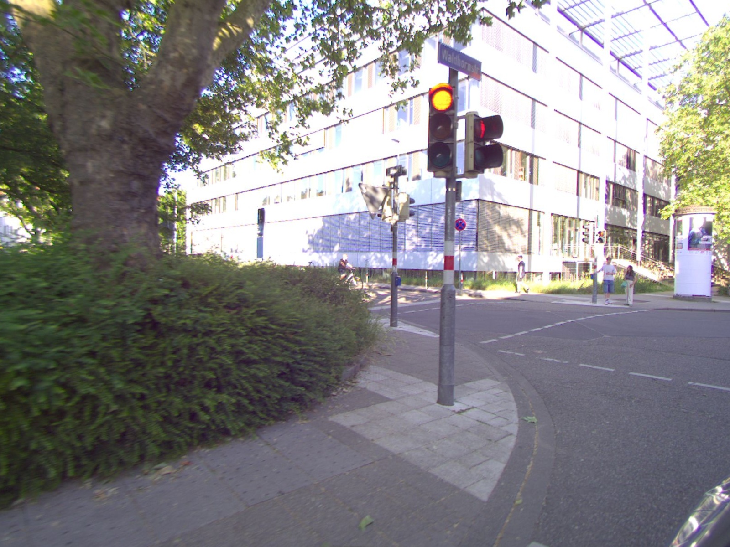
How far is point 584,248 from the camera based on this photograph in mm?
39303

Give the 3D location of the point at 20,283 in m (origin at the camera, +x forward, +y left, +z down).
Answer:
(3.03, 2.34, 0.07)

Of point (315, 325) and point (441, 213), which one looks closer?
point (315, 325)

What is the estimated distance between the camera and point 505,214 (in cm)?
2960

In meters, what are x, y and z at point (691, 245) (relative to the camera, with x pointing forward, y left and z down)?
(20.62, -14.66, -1.21)

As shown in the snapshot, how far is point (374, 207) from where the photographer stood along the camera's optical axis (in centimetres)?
997

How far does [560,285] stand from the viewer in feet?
75.1

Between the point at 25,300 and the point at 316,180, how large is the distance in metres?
43.3

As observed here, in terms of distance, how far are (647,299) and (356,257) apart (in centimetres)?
2110

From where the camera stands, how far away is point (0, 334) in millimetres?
2527

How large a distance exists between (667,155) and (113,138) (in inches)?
1266

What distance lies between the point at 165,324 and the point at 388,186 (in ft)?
25.5

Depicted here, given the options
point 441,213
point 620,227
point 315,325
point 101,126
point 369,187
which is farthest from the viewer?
point 620,227

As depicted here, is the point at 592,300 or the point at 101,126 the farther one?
the point at 592,300

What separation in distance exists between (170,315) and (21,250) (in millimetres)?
1087

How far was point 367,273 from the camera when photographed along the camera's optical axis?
89.2 ft

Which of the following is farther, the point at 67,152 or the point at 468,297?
the point at 468,297

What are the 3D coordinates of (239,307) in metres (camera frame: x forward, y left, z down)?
(3.79, 1.05, 0.27)

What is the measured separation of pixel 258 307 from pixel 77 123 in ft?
6.45

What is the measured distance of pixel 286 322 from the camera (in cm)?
391

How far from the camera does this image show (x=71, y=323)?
2929 millimetres

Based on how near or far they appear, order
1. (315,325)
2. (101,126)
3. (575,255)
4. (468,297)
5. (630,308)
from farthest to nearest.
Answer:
(575,255)
(468,297)
(630,308)
(315,325)
(101,126)

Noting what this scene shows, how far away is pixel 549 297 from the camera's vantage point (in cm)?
1984
